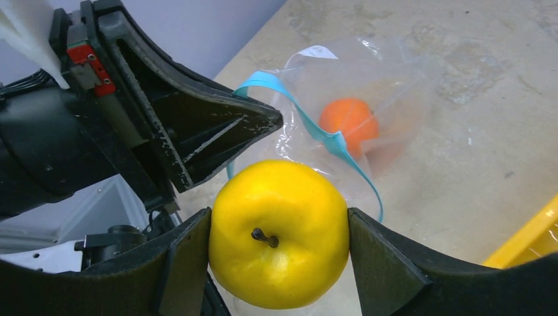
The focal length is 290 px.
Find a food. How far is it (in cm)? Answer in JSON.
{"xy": [347, 116], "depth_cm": 33.6}
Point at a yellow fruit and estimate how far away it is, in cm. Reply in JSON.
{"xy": [279, 232], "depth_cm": 12.7}
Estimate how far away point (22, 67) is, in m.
0.408
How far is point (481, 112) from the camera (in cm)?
33.8
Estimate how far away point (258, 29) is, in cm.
57.7
